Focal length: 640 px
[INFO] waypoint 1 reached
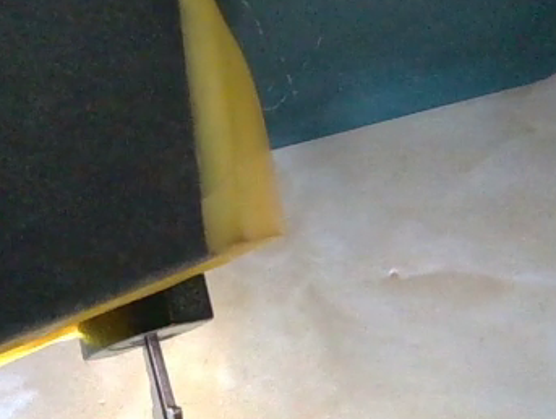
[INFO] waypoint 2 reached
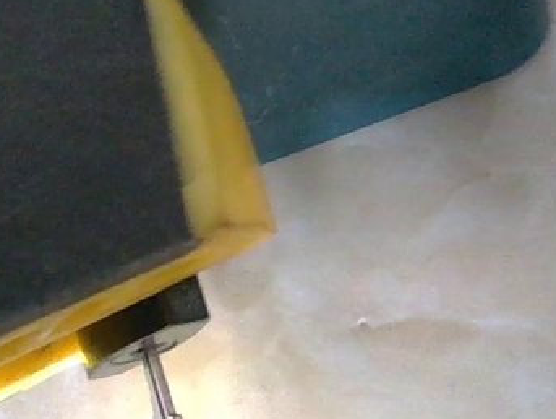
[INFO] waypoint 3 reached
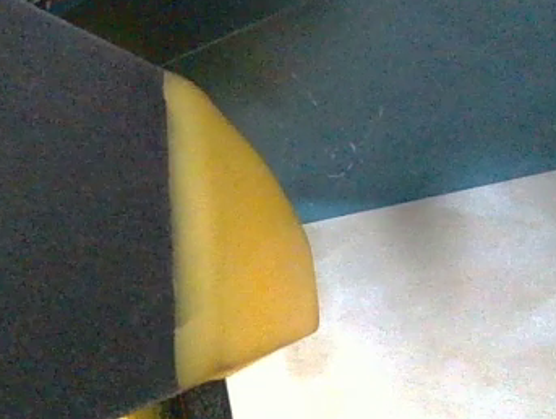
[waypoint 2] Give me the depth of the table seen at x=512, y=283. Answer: About 4.6 in from the camera.
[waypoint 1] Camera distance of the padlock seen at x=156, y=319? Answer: The depth is 3.6 in.
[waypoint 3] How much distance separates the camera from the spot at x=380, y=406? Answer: Around 4.5 in.
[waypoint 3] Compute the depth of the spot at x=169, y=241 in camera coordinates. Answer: Roughly 2.9 in.
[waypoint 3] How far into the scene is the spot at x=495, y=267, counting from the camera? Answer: Around 4.5 in.
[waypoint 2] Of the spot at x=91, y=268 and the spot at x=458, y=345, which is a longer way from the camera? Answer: The spot at x=458, y=345 is the farther one.
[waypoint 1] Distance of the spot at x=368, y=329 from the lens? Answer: 4.8 in.
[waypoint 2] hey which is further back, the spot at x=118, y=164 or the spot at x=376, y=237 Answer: That's the spot at x=376, y=237.
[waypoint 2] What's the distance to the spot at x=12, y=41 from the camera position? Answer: Estimated at 2.4 in.
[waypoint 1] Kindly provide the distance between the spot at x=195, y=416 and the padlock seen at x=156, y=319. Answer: I'd say 1.8 in.
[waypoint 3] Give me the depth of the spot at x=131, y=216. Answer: Depth: 2.8 in.
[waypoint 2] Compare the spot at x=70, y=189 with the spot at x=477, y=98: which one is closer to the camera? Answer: The nearer one is the spot at x=70, y=189.
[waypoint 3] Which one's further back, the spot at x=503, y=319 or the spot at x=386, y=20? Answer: That would be the spot at x=503, y=319.
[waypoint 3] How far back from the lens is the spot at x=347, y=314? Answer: Looks like 5.0 in.
